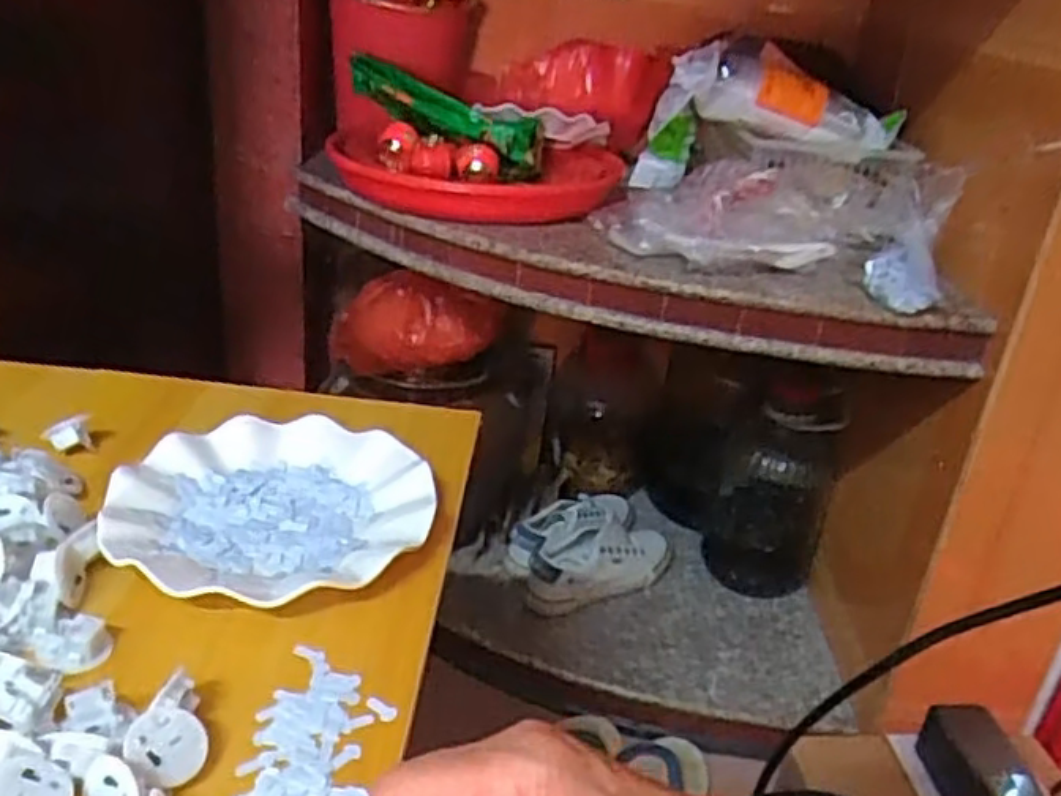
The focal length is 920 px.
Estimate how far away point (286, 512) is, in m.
0.538
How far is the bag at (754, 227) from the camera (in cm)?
95.6
